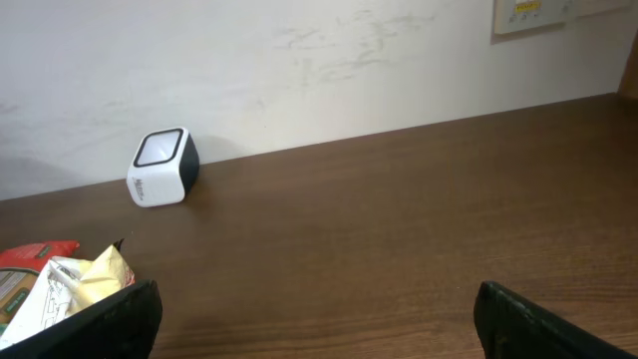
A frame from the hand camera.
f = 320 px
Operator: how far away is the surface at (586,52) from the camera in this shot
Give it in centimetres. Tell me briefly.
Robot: 55.8 cm, roughly.
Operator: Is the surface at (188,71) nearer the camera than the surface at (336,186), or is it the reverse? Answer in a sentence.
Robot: The surface at (336,186) is in front.
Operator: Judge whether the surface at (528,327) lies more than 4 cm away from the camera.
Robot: Yes.
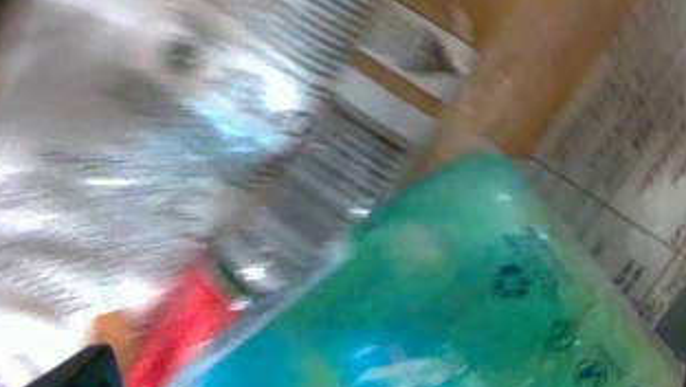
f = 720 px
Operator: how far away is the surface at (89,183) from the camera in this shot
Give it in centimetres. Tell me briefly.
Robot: 15.3 cm, roughly.
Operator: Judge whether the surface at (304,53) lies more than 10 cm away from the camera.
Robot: Yes.
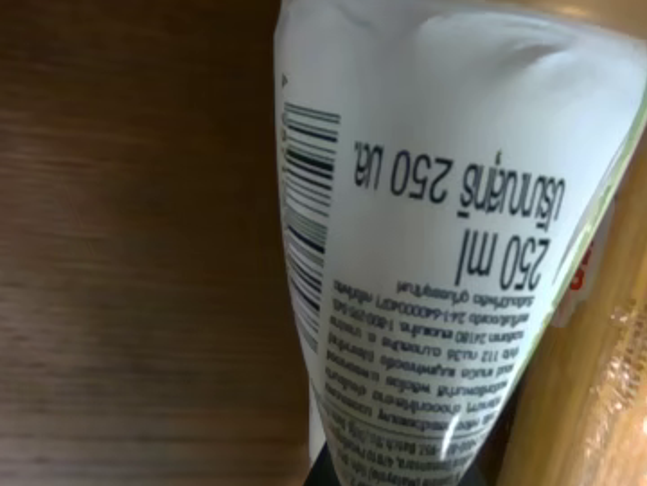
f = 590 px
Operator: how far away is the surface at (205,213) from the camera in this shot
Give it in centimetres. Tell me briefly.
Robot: 12.8 cm, roughly.
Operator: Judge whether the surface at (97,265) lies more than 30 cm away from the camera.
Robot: No.
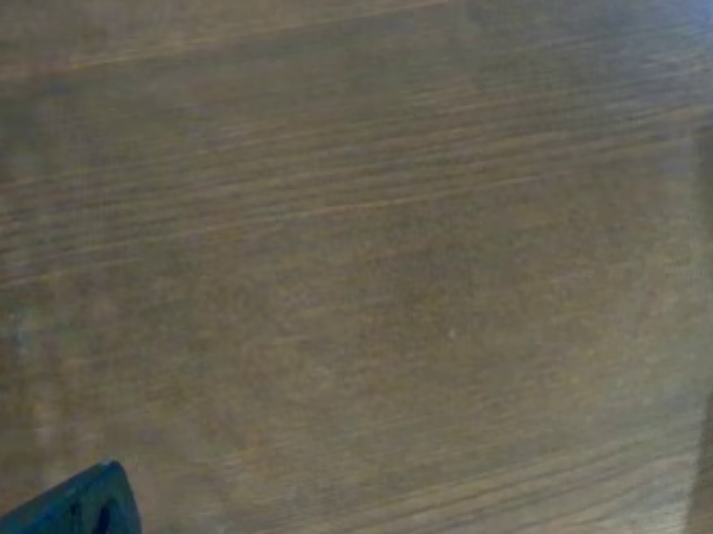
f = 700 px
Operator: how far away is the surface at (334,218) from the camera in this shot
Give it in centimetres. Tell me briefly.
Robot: 36.0 cm, roughly.
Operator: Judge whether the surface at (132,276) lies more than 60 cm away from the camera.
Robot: No.
